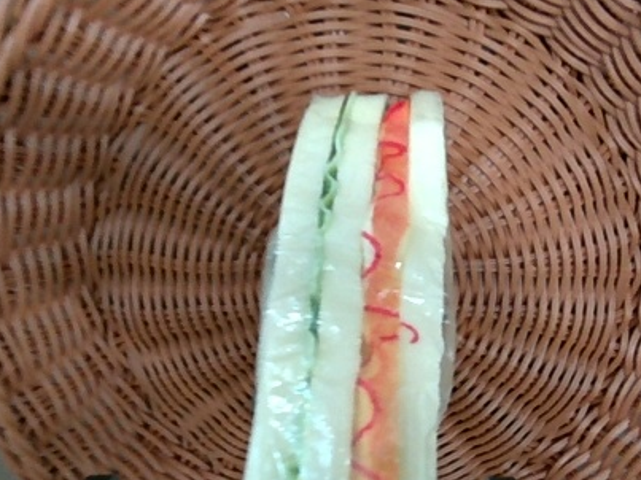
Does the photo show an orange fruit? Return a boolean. false
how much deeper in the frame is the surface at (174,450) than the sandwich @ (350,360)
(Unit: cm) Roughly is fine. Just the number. 11
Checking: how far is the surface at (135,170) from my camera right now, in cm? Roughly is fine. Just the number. 25
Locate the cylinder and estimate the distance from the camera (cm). not visible
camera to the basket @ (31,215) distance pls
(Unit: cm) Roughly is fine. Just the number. 24
